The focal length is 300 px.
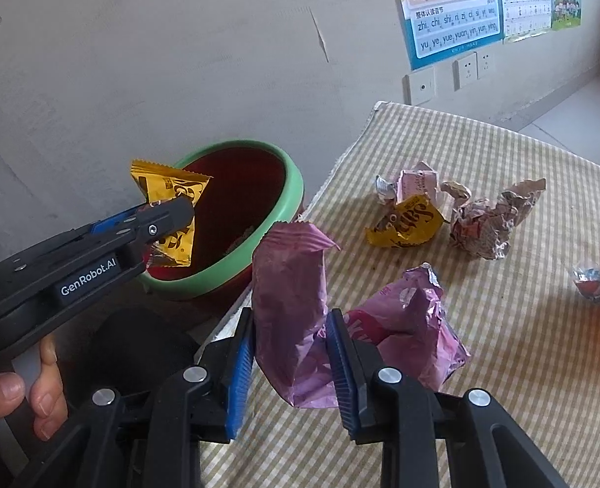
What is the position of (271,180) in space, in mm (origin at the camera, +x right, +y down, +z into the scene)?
(-41, -93, 434)

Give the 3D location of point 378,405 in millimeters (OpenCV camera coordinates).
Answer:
(21, 43, 71)

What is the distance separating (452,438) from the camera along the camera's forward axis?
63 mm

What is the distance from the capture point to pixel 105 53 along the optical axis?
31.6 cm

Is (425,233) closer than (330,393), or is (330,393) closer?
(330,393)

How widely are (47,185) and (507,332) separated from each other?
685 mm

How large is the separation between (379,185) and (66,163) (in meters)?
0.502

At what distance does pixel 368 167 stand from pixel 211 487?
37.4 cm

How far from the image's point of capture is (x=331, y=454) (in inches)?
7.61

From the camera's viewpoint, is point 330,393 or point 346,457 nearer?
point 330,393

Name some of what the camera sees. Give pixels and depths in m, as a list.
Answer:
- brown crumpled paper [489, 223]: 0.202 m
- purple bag [288, 306]: 0.110 m
- small yellow wrapper [406, 227]: 0.268 m
- pink crumpled paper [416, 183]: 0.271 m
- bin [288, 203]: 0.311 m
- checked tabletop [485, 380]: 0.186 m

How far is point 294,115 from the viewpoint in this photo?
1.764ft

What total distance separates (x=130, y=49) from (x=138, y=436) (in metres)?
0.485

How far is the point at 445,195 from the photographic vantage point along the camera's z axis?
24.9 cm

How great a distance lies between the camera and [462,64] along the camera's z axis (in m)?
0.589

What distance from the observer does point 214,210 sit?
0.500m

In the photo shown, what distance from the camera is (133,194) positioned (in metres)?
0.505

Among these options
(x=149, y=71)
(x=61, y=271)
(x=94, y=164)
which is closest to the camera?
(x=61, y=271)
